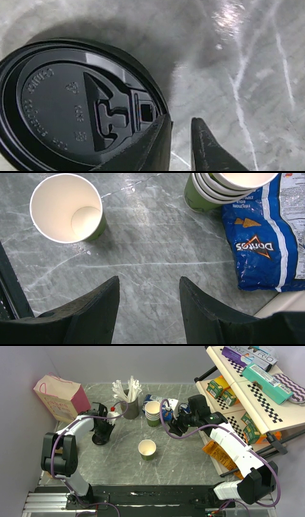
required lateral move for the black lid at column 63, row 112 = Left.
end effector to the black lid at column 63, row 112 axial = 1.5 centimeters.
